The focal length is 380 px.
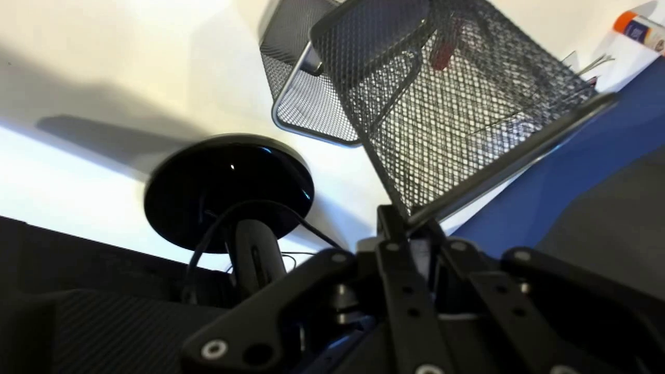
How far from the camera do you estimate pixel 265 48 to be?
0.35m

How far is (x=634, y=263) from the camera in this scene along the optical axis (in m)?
0.46

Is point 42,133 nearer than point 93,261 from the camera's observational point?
No

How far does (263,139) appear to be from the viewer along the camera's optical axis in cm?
43.6

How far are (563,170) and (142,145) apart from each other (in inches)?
26.17

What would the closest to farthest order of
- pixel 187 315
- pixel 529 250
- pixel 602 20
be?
pixel 529 250, pixel 187 315, pixel 602 20

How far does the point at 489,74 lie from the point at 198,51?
27.6cm

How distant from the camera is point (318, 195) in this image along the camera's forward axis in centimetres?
54.3

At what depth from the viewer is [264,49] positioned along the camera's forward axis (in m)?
0.35

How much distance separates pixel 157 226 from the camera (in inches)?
18.09

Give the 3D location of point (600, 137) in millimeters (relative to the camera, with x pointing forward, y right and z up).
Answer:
(649, 451, 89)

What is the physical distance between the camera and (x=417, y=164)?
0.15 meters

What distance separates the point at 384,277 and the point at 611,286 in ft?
0.20

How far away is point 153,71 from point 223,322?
31.3 cm

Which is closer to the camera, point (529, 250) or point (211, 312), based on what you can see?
point (529, 250)

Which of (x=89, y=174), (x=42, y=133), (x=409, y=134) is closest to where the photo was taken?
(x=409, y=134)

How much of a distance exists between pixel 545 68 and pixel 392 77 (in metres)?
0.06

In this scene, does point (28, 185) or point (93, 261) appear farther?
point (28, 185)

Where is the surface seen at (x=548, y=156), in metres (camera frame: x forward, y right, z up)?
(0.700, 0.391, 0.061)

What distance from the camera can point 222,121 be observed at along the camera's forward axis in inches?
15.80

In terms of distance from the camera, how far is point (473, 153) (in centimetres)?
14.4

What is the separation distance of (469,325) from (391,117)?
0.313 ft

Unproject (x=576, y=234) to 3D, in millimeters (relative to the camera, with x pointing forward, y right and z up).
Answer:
(524, 331, -61)
